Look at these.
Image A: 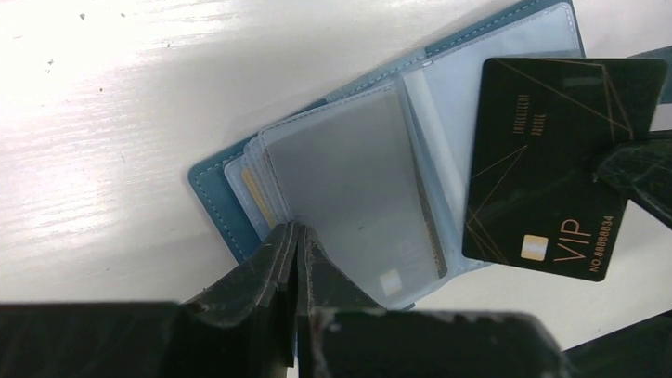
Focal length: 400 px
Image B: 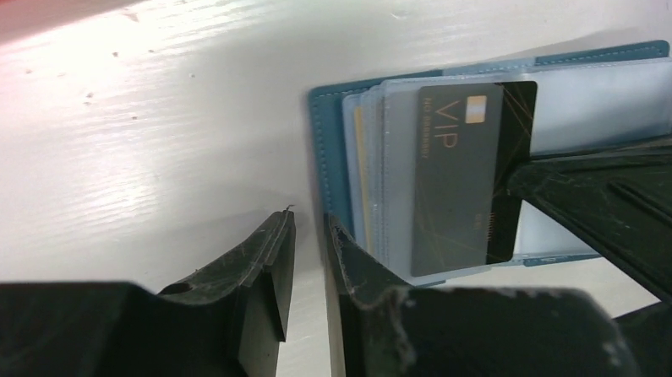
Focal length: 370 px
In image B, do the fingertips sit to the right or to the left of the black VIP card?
Left
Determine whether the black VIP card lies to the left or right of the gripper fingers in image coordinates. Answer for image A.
Right
